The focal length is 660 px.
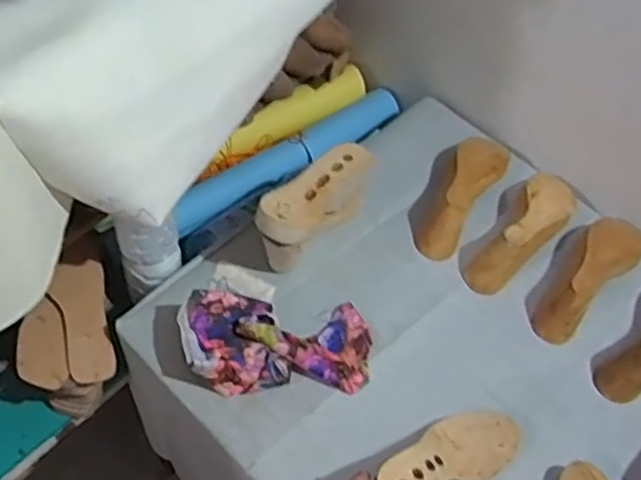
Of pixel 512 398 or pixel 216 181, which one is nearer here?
pixel 512 398

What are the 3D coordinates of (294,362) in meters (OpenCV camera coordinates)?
(-0.035, 0.161, 0.859)

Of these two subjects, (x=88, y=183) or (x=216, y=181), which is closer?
(x=88, y=183)

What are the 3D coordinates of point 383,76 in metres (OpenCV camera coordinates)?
(0.119, -0.318, 1.328)

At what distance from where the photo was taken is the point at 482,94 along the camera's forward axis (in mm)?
1238

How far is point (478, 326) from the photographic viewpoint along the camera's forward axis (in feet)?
3.186

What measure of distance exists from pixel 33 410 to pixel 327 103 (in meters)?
0.820

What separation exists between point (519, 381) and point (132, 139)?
0.614 m

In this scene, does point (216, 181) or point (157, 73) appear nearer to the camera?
point (157, 73)

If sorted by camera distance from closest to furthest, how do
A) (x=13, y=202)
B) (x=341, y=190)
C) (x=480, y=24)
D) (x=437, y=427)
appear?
(x=13, y=202) → (x=437, y=427) → (x=341, y=190) → (x=480, y=24)

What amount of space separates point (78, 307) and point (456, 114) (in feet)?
2.547

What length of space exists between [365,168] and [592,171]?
0.423 metres

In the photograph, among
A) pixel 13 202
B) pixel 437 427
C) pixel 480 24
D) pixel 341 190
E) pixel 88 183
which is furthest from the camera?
pixel 480 24

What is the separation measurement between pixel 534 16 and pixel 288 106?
492 mm

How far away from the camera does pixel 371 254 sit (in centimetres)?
101.4

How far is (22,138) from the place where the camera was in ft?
2.105

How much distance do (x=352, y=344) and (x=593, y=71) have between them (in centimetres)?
56.4

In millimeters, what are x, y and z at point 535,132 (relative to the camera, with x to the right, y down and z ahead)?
(369, -185, 1203)

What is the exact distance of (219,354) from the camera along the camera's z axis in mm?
816

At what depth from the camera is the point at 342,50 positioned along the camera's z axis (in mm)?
1205

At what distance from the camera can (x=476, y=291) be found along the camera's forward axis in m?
1.002

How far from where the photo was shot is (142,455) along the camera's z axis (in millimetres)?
1569

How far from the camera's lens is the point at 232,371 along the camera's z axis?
82.2cm
